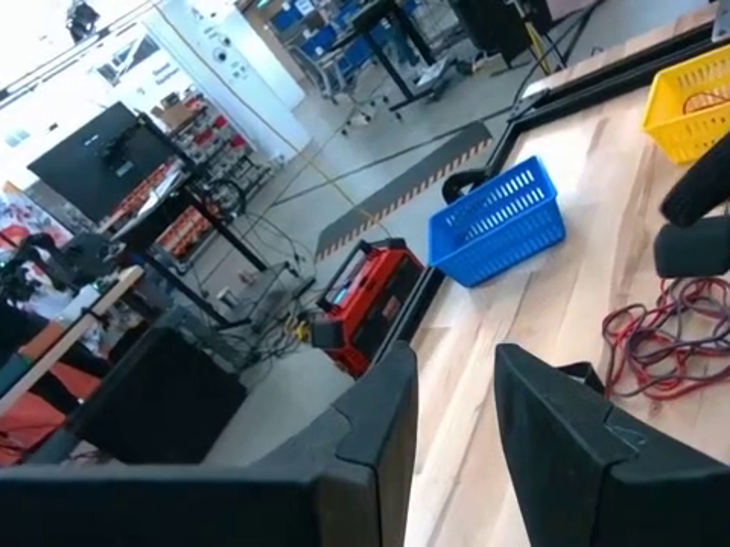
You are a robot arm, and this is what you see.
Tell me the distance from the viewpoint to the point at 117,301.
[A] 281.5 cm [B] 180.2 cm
A
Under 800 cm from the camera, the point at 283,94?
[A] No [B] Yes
B
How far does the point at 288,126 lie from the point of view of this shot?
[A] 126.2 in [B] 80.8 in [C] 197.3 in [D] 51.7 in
C
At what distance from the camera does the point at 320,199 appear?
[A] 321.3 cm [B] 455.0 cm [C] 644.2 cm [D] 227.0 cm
B
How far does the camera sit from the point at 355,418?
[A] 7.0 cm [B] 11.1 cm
A
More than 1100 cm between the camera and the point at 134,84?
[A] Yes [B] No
B
